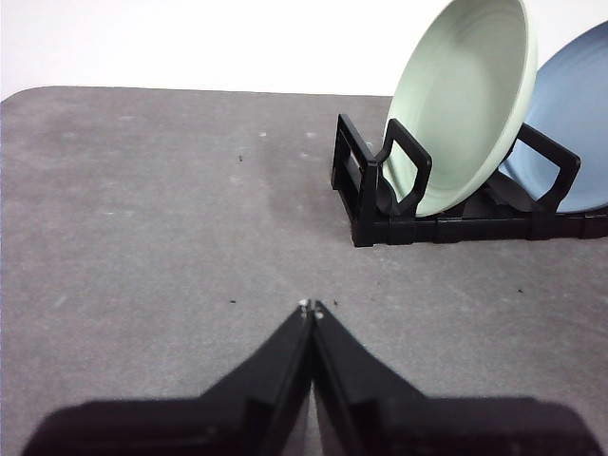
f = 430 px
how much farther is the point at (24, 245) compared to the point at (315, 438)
Roughly 11.4 centimetres.

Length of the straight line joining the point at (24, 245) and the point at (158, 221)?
Roughly 10.1 centimetres.

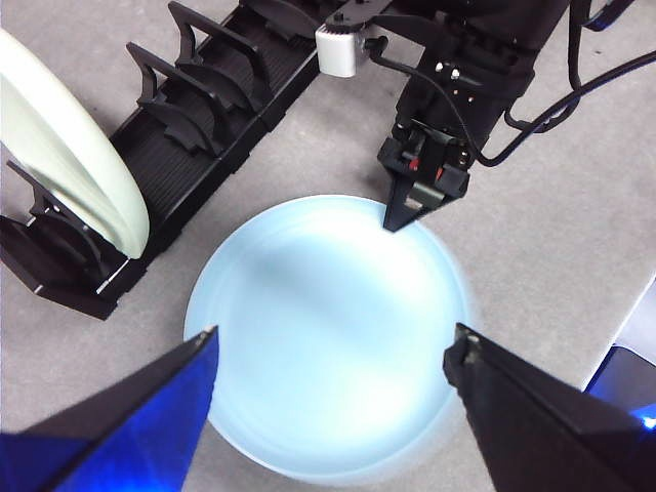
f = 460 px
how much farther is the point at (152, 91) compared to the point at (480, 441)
Roughly 31.3 centimetres.

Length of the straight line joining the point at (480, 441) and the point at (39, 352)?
Roughly 39.7 centimetres.

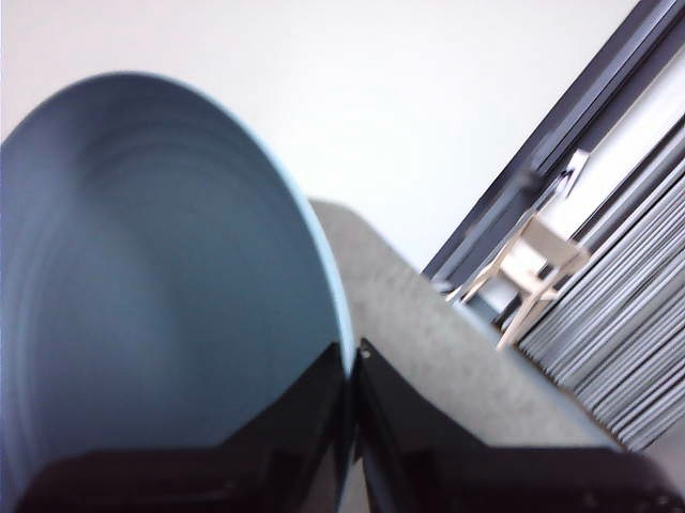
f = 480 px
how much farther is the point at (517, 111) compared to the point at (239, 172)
Roughly 114.9 centimetres.

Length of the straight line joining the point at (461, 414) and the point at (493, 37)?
Roughly 78.1 centimetres.

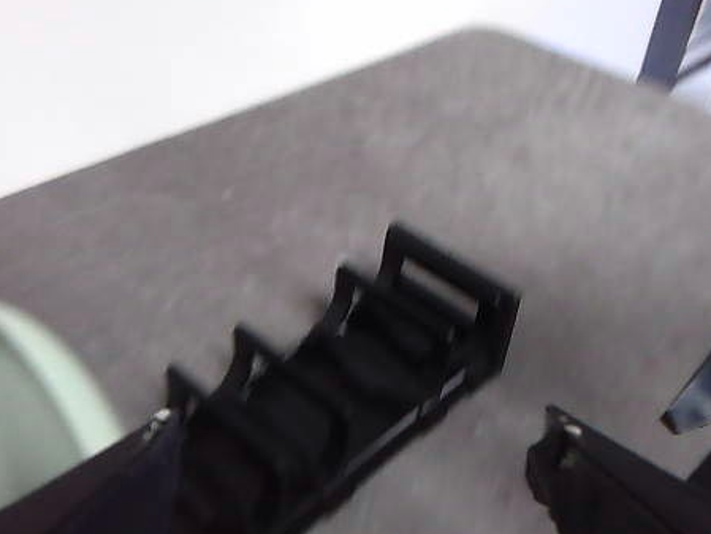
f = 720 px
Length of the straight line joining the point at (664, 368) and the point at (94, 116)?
Roughly 58.6 centimetres.

